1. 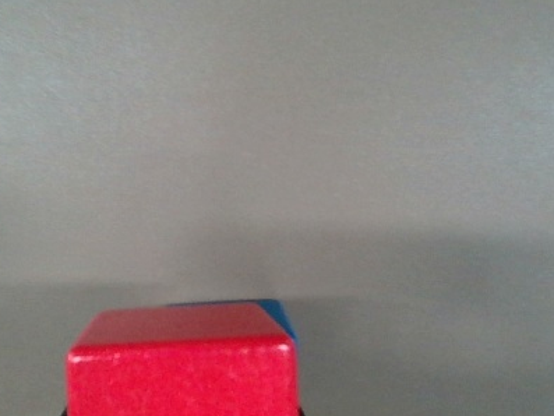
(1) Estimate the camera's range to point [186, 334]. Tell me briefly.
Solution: The range from the camera to point [186, 334] is 12.6 cm.
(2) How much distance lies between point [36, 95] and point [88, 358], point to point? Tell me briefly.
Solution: Point [36, 95] and point [88, 358] sit about 13.7 cm from each other.
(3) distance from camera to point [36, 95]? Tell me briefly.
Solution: Point [36, 95] lies at roughly 21.2 cm from the camera.
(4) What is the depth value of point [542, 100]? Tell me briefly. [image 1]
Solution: The photo places point [542, 100] at a depth of 23.3 cm.
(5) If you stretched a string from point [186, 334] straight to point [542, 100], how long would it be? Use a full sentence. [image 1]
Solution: A straight line from point [186, 334] to point [542, 100] would be 18.3 cm long.
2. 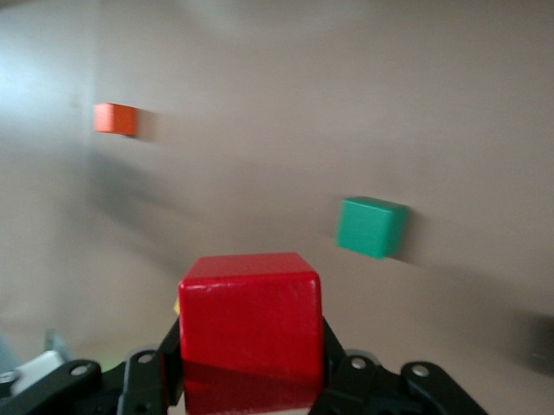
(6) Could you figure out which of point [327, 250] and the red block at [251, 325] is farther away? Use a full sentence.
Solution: Of point [327, 250] and the red block at [251, 325], the more distant from the viewpoint is point [327, 250].
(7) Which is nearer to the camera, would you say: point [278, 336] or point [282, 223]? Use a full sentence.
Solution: In the depth comparison of point [278, 336] and point [282, 223], the closer one is point [278, 336].
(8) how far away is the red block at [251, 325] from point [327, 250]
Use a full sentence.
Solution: Going straight from point [327, 250] to the red block at [251, 325] covers 28.0 cm.
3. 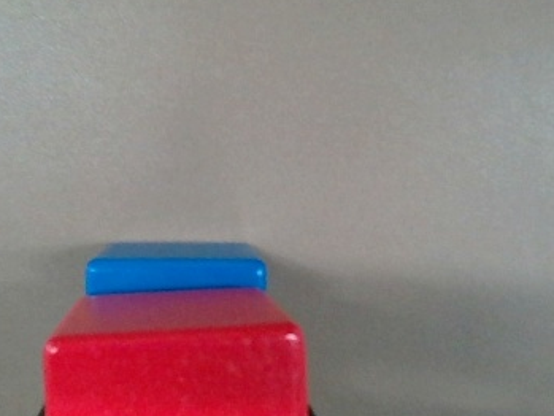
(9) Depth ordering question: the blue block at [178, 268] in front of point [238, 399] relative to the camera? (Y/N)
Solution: N.
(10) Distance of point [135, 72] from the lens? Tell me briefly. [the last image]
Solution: Measured from the camera, point [135, 72] is 20.9 cm away.
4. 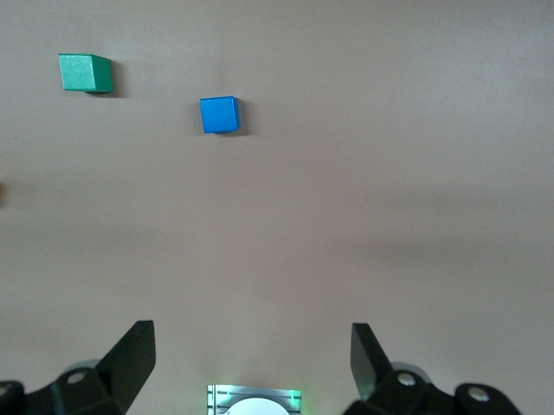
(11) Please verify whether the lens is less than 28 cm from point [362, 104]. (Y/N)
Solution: N.
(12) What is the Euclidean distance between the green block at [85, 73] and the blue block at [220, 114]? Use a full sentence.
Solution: The straight-line distance between the green block at [85, 73] and the blue block at [220, 114] is 20.0 cm.
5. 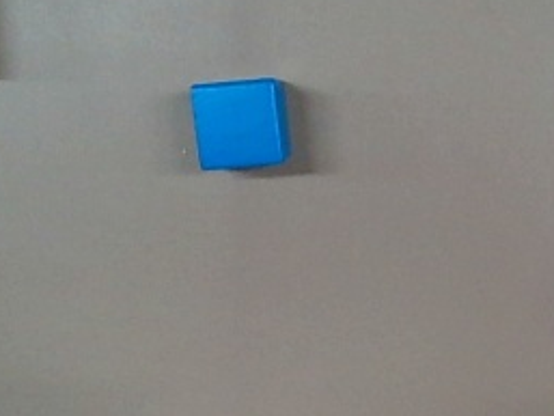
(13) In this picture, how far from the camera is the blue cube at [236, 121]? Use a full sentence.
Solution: The distance between the camera and the blue cube at [236, 121] comes out to 50.0 cm.
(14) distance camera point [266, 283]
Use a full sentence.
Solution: In this image, the depth of point [266, 283] is roughly 56.5 cm.
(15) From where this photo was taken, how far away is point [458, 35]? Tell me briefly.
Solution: Measured from the camera, point [458, 35] is 52.6 cm away.
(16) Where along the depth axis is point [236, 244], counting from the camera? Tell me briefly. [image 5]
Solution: Measured from the camera, point [236, 244] is 56.4 cm away.
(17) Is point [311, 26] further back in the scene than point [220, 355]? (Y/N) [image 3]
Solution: Y.
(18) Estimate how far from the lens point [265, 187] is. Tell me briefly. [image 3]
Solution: The range from the camera to point [265, 187] is 21.7 cm.
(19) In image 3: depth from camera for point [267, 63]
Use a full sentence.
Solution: By my estimate, point [267, 63] is 21.4 cm from the camera.
